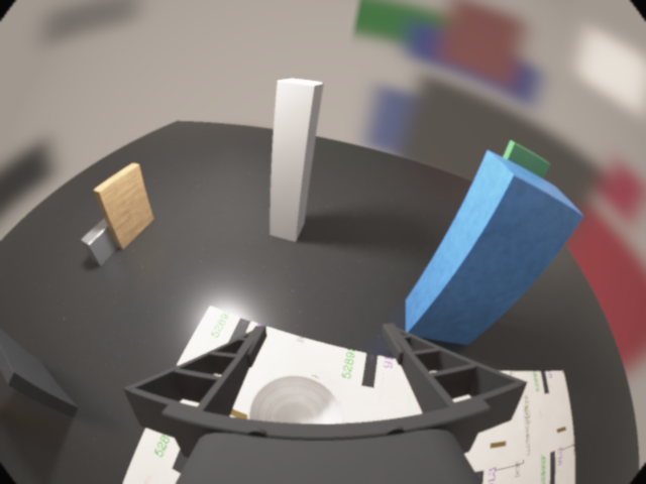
Question: Which one is farther, camera-wise: the spot at <465, 252> or the bowl @ <295, 401>?
Answer: The spot at <465, 252>.

Question: i need the depth for the spot at <301, 317>
Answer: 1.54 meters.

Question: Along the viewing direction, how far away is the spot at <478, 359>?
Answer: 1.40 meters.

